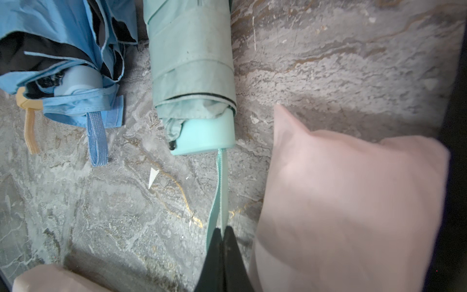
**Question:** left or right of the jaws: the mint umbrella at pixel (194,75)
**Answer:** Left

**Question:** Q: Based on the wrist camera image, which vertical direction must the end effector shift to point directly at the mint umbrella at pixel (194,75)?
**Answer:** Up

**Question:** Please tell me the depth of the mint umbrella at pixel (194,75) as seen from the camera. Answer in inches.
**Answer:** Approximately 3.7 inches

